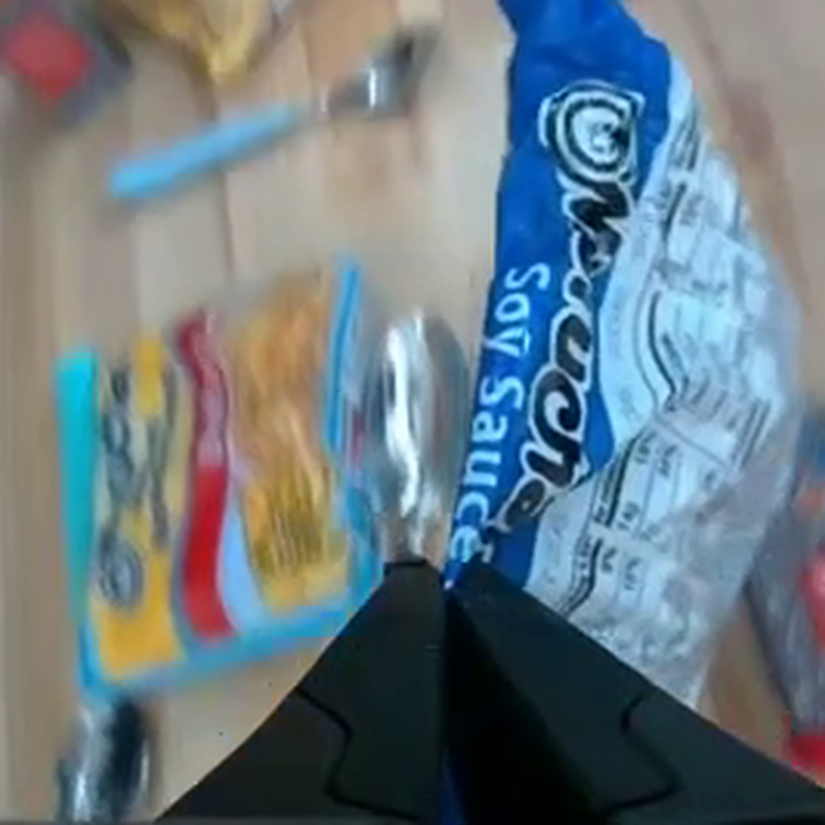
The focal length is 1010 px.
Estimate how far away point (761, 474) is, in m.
0.128
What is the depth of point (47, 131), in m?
0.479
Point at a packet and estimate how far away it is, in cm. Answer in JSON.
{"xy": [217, 508], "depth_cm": 31.4}
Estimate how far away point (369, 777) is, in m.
0.063
